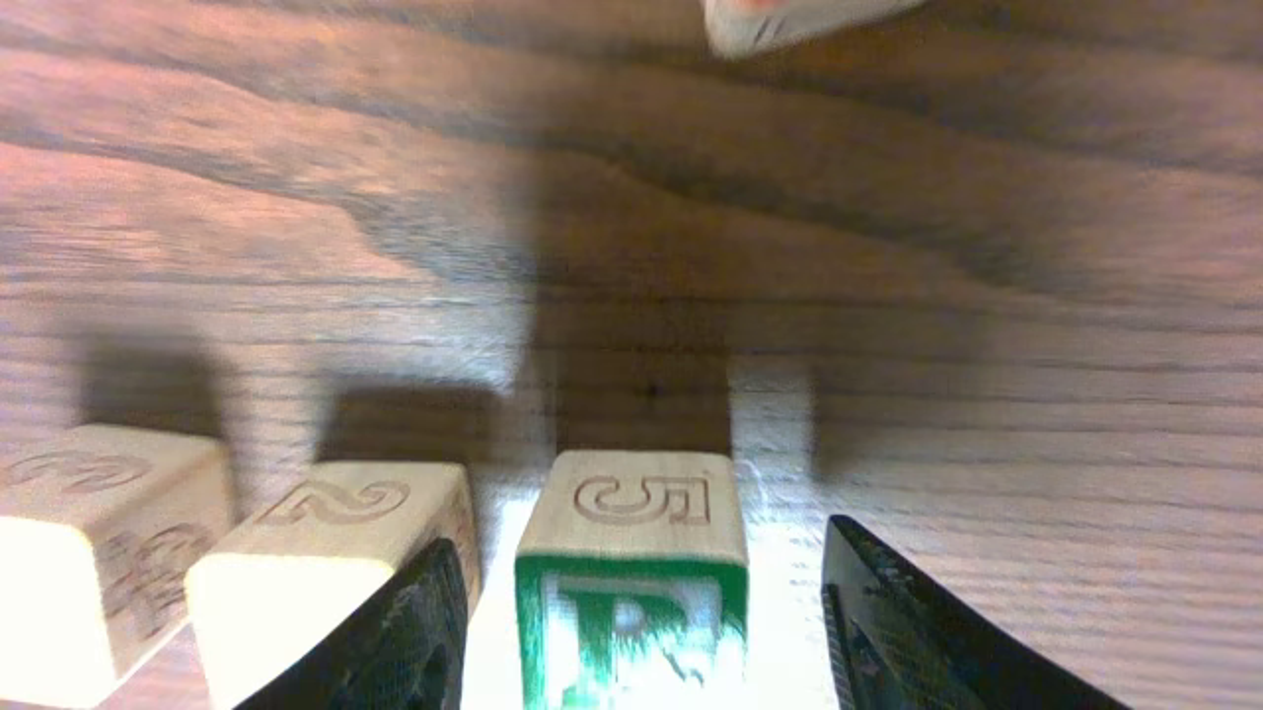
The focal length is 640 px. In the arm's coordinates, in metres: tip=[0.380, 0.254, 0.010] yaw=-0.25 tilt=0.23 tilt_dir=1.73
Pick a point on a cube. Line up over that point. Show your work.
Cube: at (628, 570)
Where the gripper would land: (623, 586)
Offset right in the image: about 0.001 m
Offset up in the image: about 0.011 m
Image right, in the arm's axes = (cos(yaw), sin(yaw)) = (cos(-0.25), sin(-0.25)) = (0.969, -0.247)
Image up, in the arm's axes = (-sin(yaw), cos(yaw)) = (0.247, 0.969)
Move = offset right * image right + offset up * image up = 0.001 * (0.969, -0.247) + 0.011 * (0.247, 0.969) = (0.004, 0.010) m
Goal = tip + move = (0.380, 0.254) + (0.004, 0.010) = (0.384, 0.264) m
Length of the move = sqrt(0.004^2 + 0.010^2) = 0.011 m
Lined up before moving (within 0.02 m)? 0.011 < 0.02, so yes
